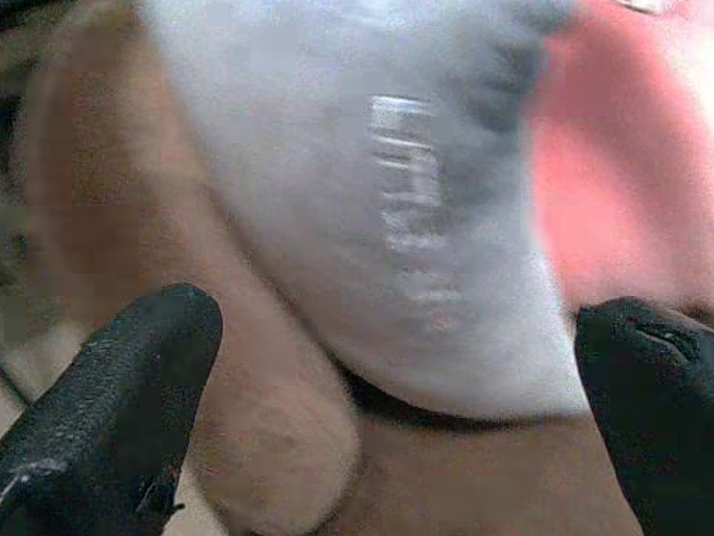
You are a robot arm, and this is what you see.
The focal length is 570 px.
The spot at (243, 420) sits thirty-nine centimetres from the camera.
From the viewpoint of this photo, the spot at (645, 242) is forty-nine centimetres away.
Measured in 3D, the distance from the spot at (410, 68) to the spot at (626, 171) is twenty-seven centimetres.
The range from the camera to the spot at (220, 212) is forty-two centimetres.
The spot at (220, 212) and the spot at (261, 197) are seven centimetres apart.
